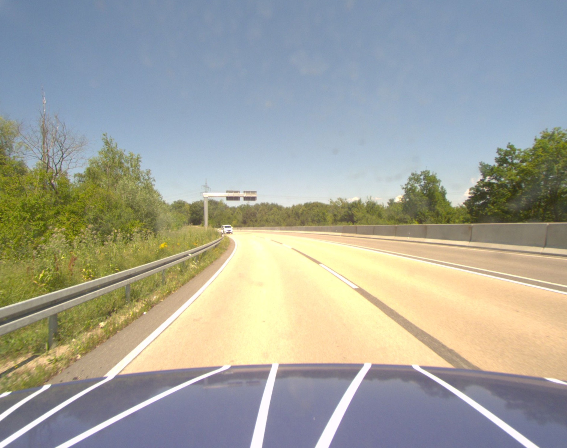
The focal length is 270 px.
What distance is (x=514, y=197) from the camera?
2238cm

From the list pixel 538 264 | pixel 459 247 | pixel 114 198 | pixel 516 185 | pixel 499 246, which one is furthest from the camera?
pixel 516 185

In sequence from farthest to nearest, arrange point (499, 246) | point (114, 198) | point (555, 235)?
point (114, 198) → point (499, 246) → point (555, 235)

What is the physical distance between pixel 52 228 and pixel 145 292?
12954mm

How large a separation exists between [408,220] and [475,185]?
26.5 feet

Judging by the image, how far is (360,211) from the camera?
1816 inches

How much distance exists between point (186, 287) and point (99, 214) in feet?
52.6

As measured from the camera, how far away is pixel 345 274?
28.8 feet

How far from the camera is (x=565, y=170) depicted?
18.5 m

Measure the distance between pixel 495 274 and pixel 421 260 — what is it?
3.13 meters

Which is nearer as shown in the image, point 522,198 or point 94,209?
point 94,209

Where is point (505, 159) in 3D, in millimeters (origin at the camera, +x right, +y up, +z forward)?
(18584, 5386, 23612)

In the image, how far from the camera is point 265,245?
21846mm

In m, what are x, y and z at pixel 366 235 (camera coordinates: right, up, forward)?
(7.62, -1.09, 25.43)

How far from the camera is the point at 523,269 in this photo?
826 cm

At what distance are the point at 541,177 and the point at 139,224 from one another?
31714mm

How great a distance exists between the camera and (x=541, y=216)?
74.6 ft

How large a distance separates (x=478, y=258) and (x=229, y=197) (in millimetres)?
46786

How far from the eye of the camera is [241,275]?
9457 millimetres

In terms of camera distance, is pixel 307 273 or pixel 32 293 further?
pixel 307 273

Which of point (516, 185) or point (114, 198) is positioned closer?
point (114, 198)

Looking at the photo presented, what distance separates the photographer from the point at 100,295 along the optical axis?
5319 mm

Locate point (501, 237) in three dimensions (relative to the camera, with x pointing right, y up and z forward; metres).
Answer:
(9.48, -0.58, 12.21)
